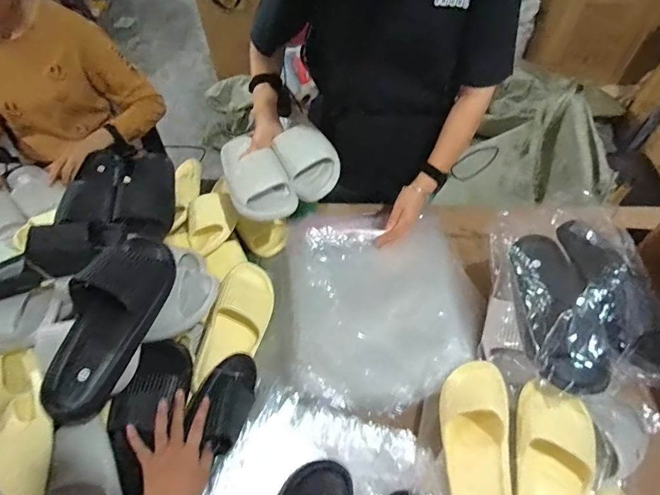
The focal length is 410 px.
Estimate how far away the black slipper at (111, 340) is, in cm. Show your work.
Edge pixels: (156, 240), (53, 421)
True span parallel to the image plane ≈ 28.4 cm
Span in pixels = √((156 − 53)² + (421 − 240)²) = 208 px
Distance from the camera = focal length × true span ÷ span in pixels = 410 × 28.4 ÷ 208 = 56.0 cm
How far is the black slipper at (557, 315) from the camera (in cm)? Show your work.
Edge pixels: (528, 234), (580, 394)
True span parallel to the image plane ≈ 26.7 cm
Span in pixels = √((580 − 528)² + (394 − 234)²) = 168 px
Distance from the camera = focal length × true span ÷ span in pixels = 410 × 26.7 ÷ 168 = 65.2 cm
